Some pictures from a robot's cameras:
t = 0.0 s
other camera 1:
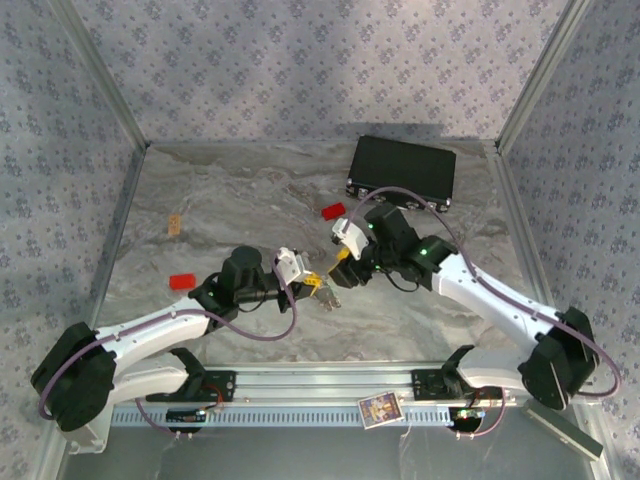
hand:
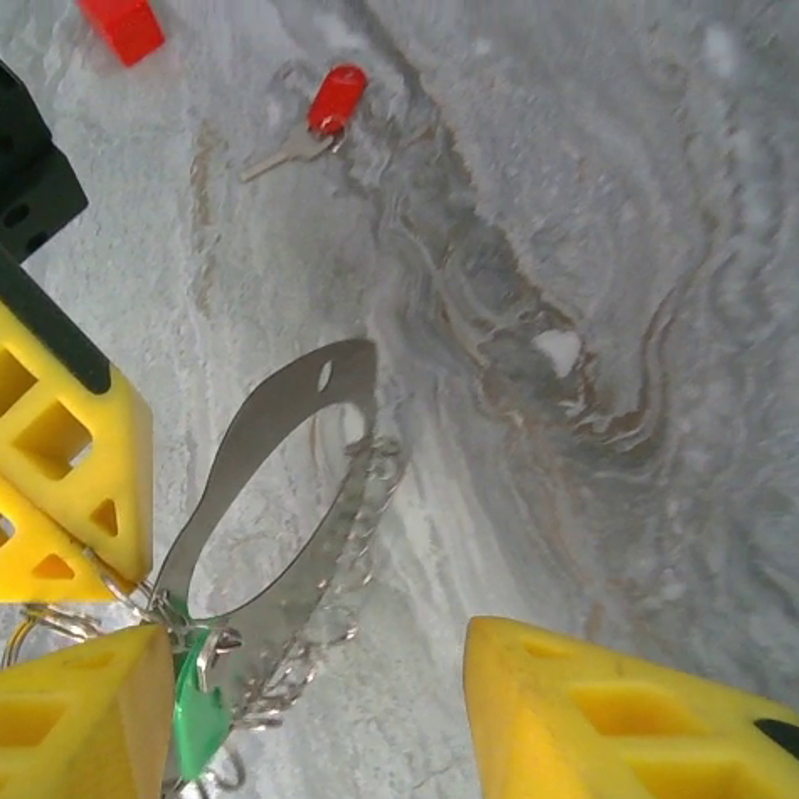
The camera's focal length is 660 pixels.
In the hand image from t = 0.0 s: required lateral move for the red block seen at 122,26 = left
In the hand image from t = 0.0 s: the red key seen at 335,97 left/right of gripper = right
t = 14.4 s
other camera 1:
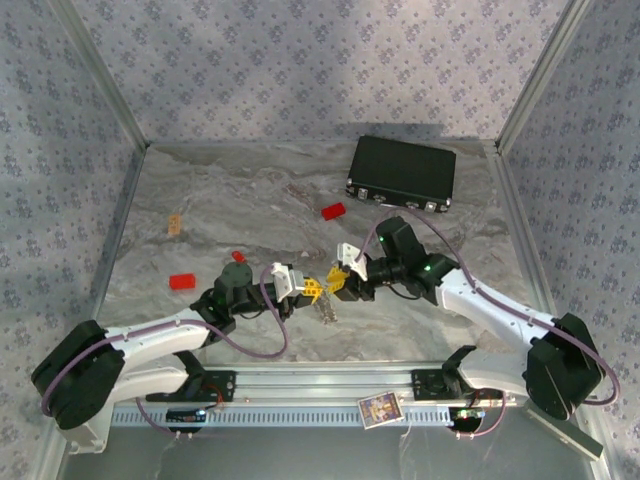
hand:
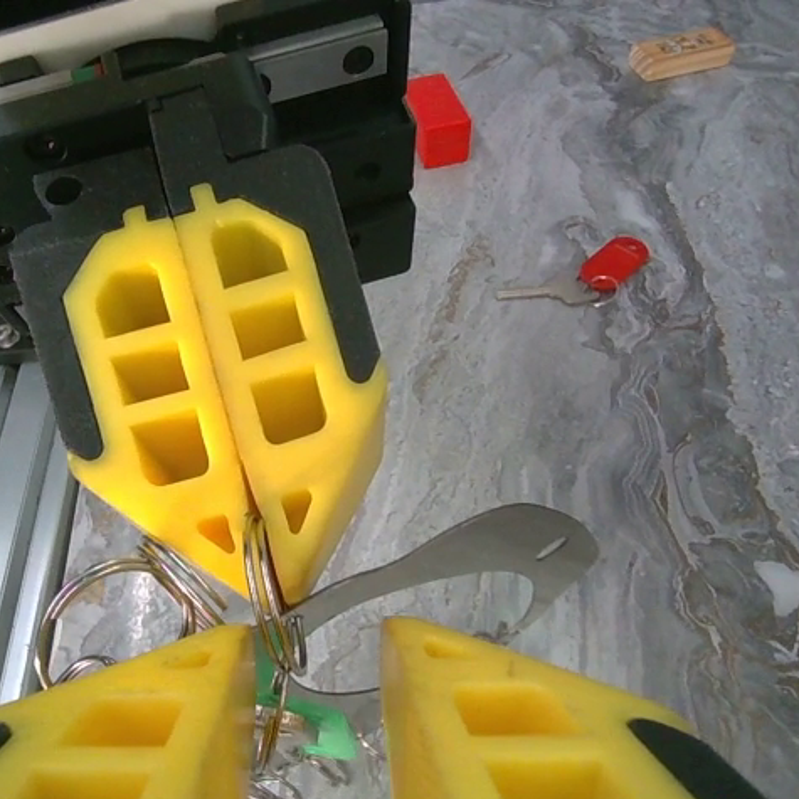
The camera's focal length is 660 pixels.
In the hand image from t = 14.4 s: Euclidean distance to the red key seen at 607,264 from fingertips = 32.2cm
